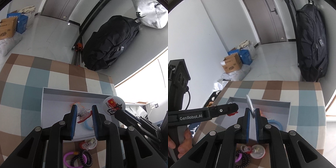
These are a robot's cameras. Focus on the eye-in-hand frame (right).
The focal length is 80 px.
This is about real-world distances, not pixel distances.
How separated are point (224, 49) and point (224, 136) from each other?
1.429 m

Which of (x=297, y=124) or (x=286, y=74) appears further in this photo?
(x=286, y=74)

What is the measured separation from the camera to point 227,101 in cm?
23.4

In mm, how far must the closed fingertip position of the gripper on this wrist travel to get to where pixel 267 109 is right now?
98

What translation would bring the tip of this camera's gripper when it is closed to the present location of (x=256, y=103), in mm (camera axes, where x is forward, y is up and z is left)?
(85, -7, -11)

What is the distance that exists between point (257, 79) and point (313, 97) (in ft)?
2.946

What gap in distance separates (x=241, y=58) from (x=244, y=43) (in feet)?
1.030

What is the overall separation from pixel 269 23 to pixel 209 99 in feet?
7.738

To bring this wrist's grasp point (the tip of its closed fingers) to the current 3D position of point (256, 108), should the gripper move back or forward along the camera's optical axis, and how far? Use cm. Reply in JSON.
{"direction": "forward", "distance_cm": 10.1}

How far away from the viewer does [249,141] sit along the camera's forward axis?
173 millimetres

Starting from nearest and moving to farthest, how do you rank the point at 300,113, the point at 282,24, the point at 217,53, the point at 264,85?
the point at 300,113 < the point at 264,85 < the point at 217,53 < the point at 282,24

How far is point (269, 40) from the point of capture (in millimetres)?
2177

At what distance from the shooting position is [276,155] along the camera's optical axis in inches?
1.47

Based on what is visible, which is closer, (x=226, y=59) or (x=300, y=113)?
(x=300, y=113)

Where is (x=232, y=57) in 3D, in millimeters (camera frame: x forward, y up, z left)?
(1071, 375, 281)

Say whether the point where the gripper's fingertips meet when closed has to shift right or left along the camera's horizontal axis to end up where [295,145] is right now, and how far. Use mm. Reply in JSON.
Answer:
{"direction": "right", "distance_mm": 35}

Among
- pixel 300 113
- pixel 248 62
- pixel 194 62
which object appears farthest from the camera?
pixel 248 62

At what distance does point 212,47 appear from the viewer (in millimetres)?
1035

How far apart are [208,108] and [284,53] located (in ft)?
5.327

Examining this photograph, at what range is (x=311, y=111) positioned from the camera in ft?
0.552

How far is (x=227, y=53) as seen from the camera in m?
1.291

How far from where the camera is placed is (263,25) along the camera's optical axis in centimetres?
188.3

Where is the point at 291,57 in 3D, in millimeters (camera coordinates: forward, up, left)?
(1237, 490, -695)

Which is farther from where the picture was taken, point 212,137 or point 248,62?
point 248,62

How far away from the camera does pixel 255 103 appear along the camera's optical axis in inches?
8.36

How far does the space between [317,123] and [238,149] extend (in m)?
0.221

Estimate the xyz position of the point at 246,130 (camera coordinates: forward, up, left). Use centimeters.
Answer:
(7.2, -4.7, 0.6)
